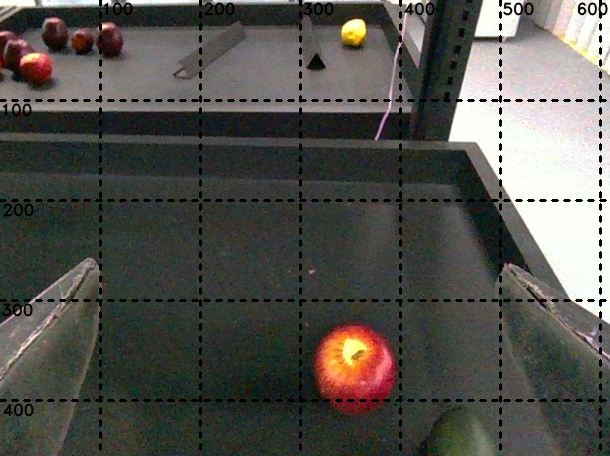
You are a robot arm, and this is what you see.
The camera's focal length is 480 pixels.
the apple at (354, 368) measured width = 7.8 centimeters
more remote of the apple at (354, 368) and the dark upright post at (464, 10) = the dark upright post
